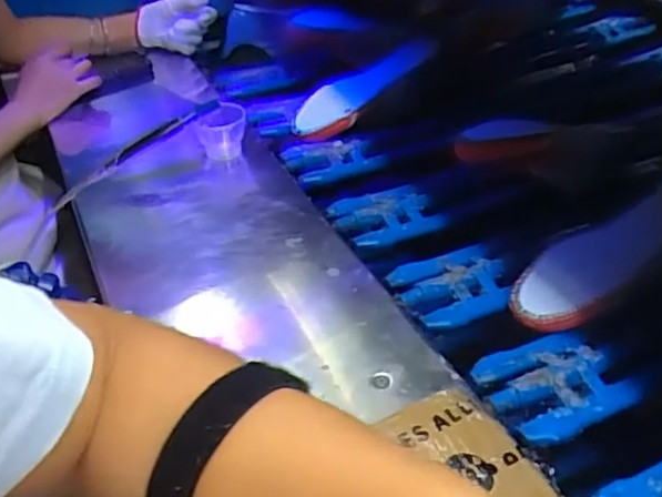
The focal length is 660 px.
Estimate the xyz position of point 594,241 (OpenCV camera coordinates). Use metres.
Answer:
(0.250, -0.007, 0.635)

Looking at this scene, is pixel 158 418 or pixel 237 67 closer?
pixel 158 418

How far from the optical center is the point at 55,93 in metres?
0.82

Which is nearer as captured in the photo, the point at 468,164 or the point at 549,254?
the point at 549,254

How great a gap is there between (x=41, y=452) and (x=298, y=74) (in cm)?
91.3

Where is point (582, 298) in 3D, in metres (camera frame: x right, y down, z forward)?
(0.228, 0.046, 0.608)

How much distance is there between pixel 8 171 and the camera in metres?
0.87

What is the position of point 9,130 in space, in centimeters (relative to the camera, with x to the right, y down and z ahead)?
(-41.7, -15.3, 84.8)

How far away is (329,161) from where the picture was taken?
2.750 ft

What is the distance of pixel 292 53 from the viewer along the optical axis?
104.7 cm

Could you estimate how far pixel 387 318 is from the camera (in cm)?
58.1

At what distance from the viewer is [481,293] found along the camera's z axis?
0.67 metres

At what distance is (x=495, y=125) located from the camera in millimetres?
739

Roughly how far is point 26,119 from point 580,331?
70.3 centimetres

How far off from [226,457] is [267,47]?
35.87 inches

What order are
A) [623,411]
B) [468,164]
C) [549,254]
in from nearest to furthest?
[623,411], [549,254], [468,164]

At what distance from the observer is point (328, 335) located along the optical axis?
58.2 centimetres

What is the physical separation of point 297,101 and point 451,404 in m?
0.60

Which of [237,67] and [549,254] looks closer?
[549,254]

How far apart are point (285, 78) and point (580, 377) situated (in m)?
0.69

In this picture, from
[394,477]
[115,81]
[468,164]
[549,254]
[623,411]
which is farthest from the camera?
[115,81]

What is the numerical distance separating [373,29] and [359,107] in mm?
158

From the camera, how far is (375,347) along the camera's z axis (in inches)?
22.13
